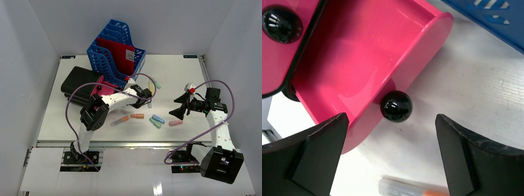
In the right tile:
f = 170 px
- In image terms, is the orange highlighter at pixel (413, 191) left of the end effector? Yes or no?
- no
